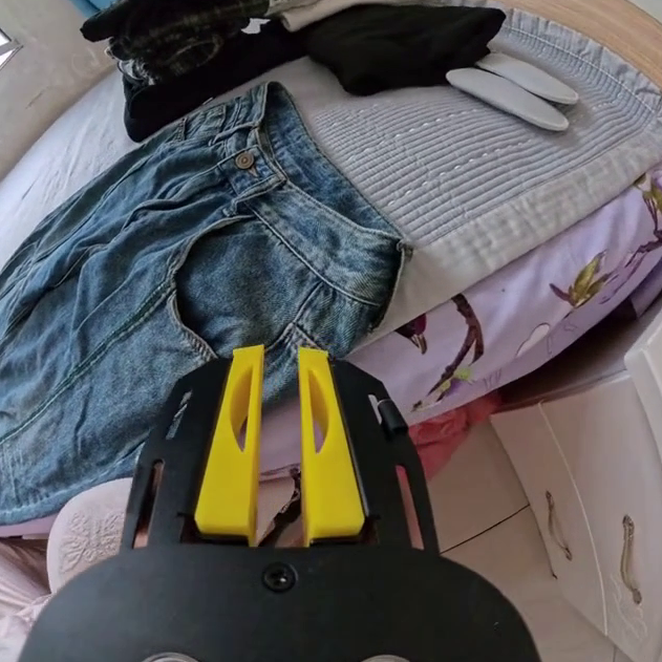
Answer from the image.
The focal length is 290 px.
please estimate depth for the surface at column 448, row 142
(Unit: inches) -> 10.1 inches
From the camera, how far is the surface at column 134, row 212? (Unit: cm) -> 26.2 centimeters
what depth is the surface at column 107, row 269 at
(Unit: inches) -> 10.1 inches
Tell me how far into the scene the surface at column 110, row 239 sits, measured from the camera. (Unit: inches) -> 11.3 inches
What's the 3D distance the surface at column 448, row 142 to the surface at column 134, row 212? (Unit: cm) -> 33.8 centimeters
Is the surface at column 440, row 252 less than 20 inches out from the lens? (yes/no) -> yes
